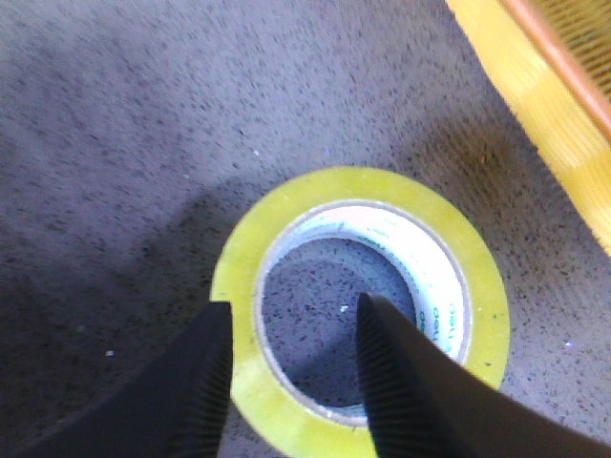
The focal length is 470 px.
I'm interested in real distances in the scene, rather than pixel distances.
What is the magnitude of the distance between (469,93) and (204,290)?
0.185 m

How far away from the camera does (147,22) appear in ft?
0.875

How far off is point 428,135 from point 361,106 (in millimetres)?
41

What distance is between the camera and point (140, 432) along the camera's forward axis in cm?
6.4

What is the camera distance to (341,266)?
0.232m

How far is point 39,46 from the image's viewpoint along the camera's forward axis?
0.826 ft

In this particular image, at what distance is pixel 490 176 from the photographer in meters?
0.258

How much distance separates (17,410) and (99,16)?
0.203 metres

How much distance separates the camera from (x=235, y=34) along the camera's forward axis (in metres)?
0.271

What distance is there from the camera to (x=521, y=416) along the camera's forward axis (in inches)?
2.60

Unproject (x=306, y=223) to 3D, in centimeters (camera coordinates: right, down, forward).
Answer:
(0.0, 0.6, 18.7)

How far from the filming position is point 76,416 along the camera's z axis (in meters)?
0.193

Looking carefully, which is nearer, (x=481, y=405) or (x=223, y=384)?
(x=481, y=405)

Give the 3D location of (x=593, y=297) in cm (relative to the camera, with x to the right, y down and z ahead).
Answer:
(14.9, 4.6, 24.5)

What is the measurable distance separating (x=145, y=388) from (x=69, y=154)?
0.633 ft

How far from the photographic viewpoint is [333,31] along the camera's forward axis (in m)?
0.276

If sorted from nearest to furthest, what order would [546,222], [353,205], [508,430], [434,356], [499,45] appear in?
[508,430] < [434,356] < [353,205] < [499,45] < [546,222]

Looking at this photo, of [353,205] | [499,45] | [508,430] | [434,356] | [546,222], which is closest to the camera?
[508,430]

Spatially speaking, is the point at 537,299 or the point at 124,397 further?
the point at 537,299

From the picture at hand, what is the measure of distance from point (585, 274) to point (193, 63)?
240 mm

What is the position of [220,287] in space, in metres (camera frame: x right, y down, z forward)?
(-0.031, 0.029, 0.169)

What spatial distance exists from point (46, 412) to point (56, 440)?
6.22 inches

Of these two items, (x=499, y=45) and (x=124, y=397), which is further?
(x=499, y=45)
